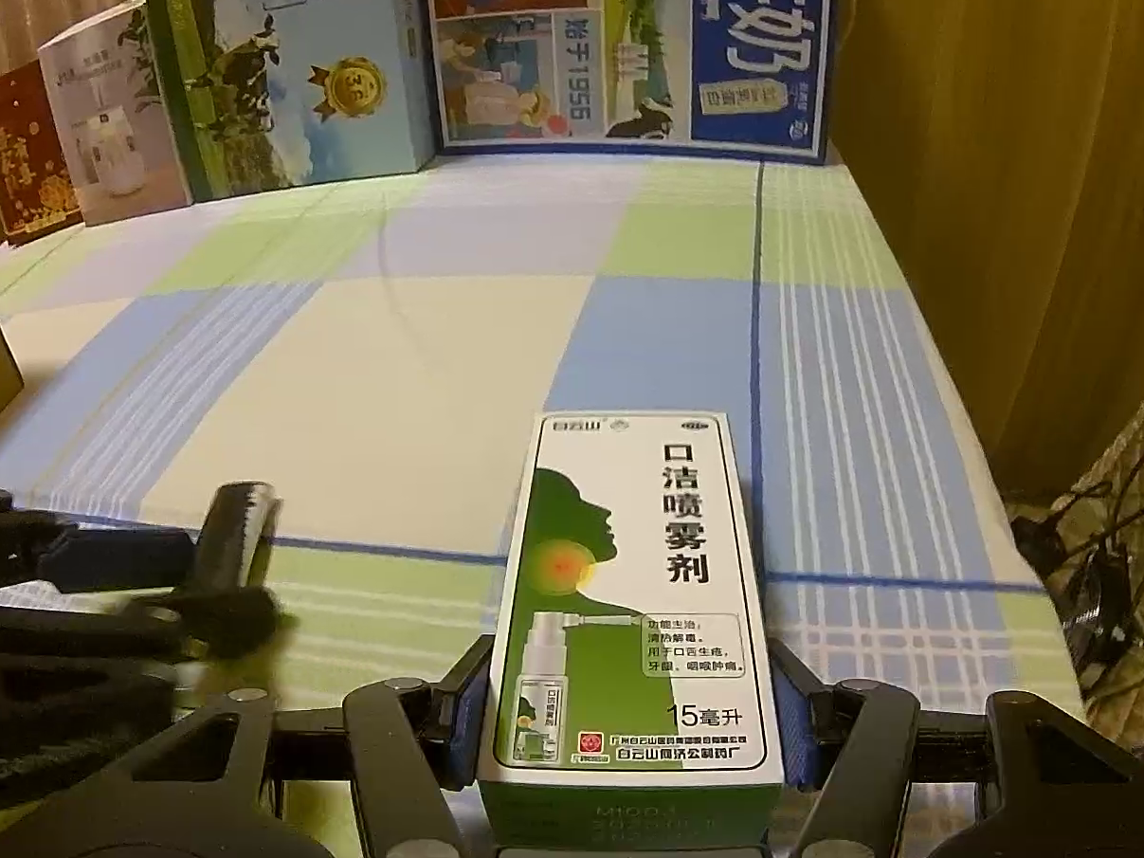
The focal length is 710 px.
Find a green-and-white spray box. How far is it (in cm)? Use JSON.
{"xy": [628, 723], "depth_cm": 11.2}
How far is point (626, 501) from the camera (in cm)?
15.2
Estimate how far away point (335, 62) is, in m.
0.393
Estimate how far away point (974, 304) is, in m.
0.624
